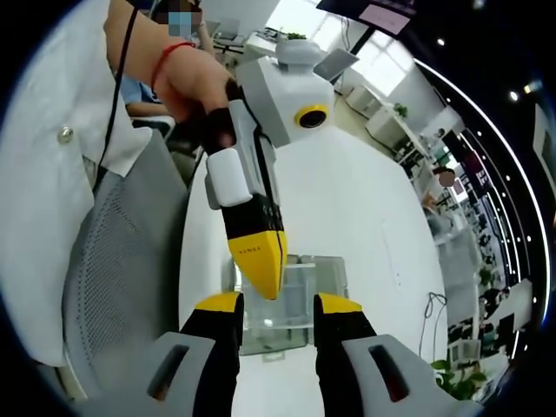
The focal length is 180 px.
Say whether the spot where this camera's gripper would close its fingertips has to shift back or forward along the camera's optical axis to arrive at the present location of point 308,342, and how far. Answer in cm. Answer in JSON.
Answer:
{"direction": "forward", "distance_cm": 11.5}

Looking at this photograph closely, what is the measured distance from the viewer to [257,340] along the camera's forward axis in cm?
24.8

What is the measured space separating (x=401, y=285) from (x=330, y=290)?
0.35 metres

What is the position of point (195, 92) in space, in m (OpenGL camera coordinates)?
(-0.062, 0.089, -0.104)

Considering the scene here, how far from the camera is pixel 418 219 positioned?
783 millimetres

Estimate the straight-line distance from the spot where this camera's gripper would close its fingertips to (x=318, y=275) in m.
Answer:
0.22

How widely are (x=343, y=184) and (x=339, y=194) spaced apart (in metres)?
0.06

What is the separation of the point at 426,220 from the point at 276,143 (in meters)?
1.14

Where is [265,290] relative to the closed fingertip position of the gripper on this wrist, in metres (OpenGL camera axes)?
(-0.013, 0.011, 0.014)

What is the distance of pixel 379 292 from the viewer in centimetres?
41.3

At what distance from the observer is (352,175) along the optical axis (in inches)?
24.40

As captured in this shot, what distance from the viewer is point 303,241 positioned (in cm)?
38.7

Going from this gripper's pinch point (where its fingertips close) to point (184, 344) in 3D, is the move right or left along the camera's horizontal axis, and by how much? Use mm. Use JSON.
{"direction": "left", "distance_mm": 40}

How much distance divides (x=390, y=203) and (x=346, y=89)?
15.638 ft

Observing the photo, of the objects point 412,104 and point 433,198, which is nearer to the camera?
point 433,198

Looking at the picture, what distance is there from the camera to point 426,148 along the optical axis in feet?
9.01

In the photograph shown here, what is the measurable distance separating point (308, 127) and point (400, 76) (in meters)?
5.82

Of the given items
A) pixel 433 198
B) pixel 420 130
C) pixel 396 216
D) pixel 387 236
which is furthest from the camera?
pixel 420 130

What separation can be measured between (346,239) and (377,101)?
15.641 feet

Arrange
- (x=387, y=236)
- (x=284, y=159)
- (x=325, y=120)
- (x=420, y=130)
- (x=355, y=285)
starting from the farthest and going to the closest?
(x=420, y=130), (x=387, y=236), (x=284, y=159), (x=355, y=285), (x=325, y=120)

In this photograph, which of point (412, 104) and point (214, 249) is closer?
point (214, 249)

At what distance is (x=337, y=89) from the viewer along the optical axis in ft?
12.93

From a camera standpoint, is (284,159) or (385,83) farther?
(385,83)

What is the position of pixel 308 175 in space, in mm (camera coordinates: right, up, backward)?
(85, 105, -503)

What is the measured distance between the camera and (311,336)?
9.97 inches

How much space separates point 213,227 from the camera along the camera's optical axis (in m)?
0.32

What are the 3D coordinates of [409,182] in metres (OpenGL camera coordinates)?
(0.866, 0.197, -0.981)
